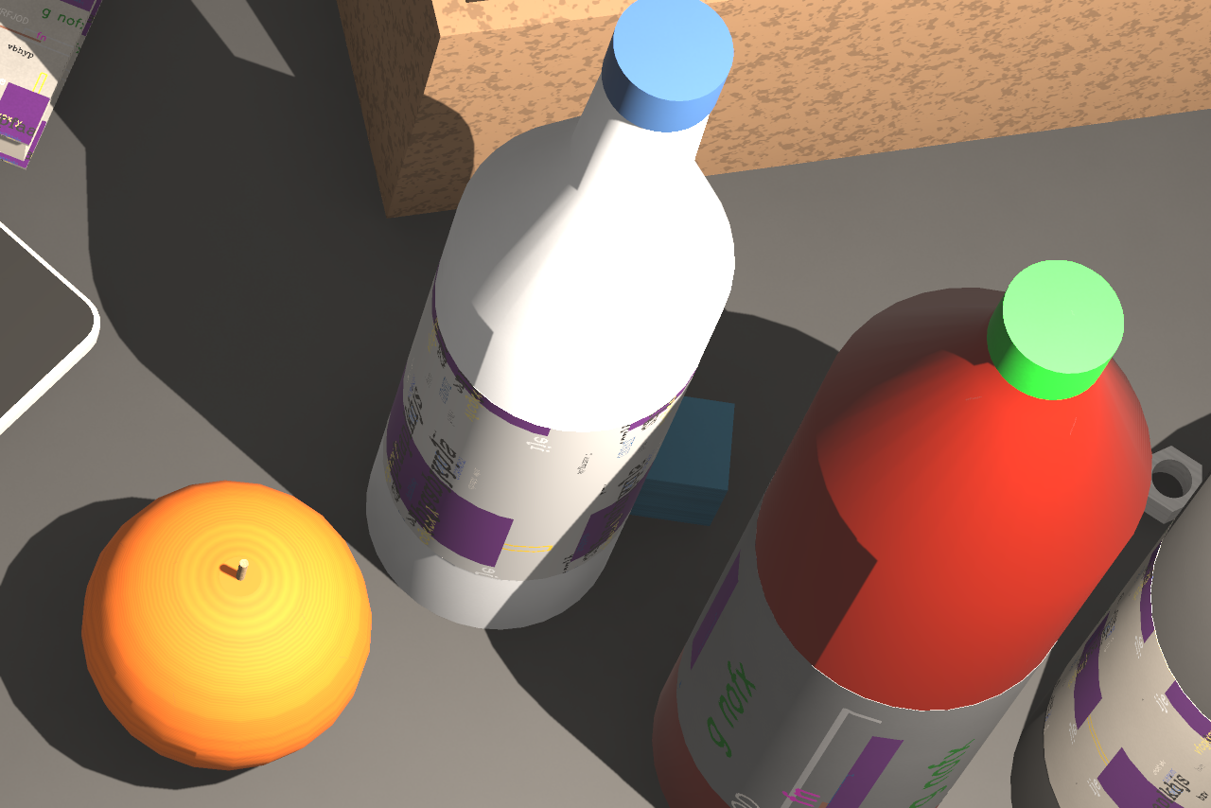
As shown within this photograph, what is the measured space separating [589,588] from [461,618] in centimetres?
4.2

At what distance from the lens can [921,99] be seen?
1.490 m

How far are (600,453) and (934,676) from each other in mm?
121

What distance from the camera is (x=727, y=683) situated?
133.4cm

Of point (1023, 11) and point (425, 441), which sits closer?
point (425, 441)

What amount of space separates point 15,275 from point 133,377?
0.047 m

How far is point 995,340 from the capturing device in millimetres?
1159

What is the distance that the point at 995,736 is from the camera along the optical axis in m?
1.447

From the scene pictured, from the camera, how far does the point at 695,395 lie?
147.6 centimetres

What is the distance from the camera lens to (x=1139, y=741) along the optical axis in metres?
1.330

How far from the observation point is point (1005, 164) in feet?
5.008

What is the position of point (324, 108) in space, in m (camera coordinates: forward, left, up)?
(1.493, 0.087, 0.092)

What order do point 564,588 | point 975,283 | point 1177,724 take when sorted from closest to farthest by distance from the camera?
point 1177,724
point 564,588
point 975,283

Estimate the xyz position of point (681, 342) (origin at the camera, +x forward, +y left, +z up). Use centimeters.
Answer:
(126.9, -2.0, 1.6)

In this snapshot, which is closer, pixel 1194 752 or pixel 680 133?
pixel 680 133

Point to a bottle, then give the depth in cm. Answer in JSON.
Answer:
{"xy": [913, 552], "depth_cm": 120.1}

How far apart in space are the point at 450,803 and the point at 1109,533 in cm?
27.6

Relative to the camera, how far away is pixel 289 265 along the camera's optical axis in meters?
1.470
